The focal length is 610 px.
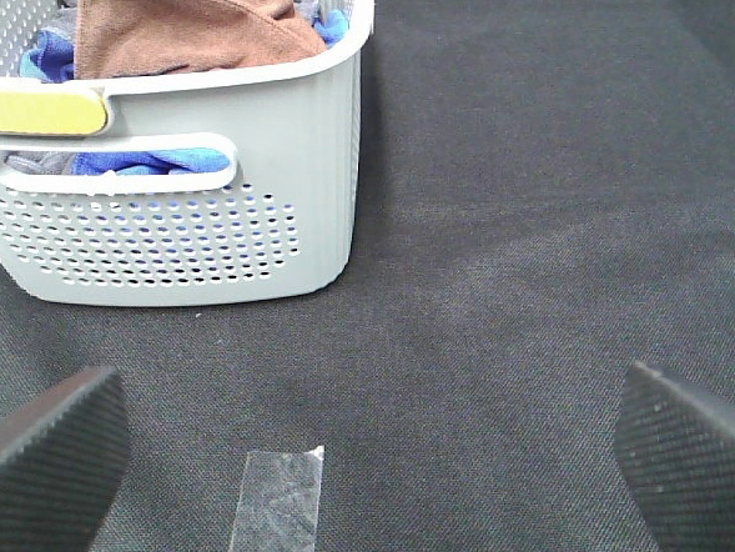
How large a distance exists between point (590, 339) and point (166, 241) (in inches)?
10.71

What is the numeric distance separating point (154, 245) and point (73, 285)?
7.4cm

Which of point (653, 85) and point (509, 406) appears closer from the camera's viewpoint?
point (509, 406)

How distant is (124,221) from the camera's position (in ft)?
1.106

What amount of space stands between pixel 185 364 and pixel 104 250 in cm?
8.7

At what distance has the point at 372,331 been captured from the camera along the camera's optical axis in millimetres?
408

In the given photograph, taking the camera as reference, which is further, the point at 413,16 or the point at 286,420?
the point at 413,16

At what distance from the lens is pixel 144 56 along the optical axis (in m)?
0.460

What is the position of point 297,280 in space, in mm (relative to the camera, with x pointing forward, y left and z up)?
(405, 46, -3)

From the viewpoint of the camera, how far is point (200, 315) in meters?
0.416

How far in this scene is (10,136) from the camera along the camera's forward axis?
28.4 cm

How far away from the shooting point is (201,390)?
0.382m

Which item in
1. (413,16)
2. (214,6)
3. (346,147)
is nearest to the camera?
(346,147)

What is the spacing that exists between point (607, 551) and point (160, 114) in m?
0.308

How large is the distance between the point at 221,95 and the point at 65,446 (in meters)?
0.206

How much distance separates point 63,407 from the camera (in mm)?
99

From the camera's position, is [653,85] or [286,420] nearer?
[286,420]

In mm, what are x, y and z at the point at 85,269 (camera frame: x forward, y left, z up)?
(376, 170, 4)

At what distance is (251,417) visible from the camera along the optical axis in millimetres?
372

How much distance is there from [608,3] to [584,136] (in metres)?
0.237

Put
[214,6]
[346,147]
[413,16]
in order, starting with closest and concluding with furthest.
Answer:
[346,147], [214,6], [413,16]

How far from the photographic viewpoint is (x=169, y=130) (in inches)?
11.25

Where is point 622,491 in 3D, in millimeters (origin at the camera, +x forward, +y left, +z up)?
(343, -139, -117)
